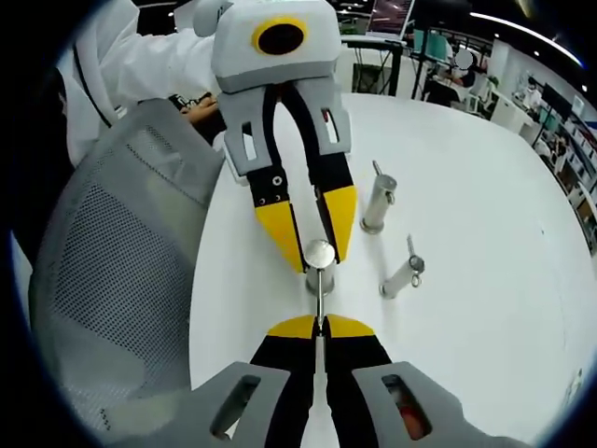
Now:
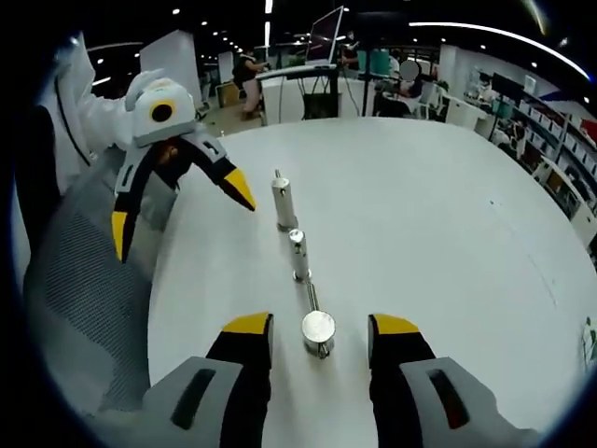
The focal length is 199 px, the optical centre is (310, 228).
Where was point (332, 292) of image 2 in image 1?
[415, 313]
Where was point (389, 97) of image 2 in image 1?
[439, 81]
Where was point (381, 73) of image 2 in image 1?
[437, 56]
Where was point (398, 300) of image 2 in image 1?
[466, 325]
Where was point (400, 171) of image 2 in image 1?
[473, 178]
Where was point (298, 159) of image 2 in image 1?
[373, 140]
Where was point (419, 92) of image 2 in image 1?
[471, 83]
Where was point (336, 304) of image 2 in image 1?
[417, 326]
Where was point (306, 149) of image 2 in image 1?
[379, 130]
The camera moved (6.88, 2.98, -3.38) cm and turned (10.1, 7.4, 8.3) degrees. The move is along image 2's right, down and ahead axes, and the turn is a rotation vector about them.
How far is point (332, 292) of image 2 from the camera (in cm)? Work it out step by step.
In image 1: (415, 313)
Lens distortion: too large to triangulate
Depth ≈ 18.3 cm
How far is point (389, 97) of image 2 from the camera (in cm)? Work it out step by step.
In image 1: (439, 81)
Lens distortion: too large to triangulate
Depth ≈ 179.6 cm
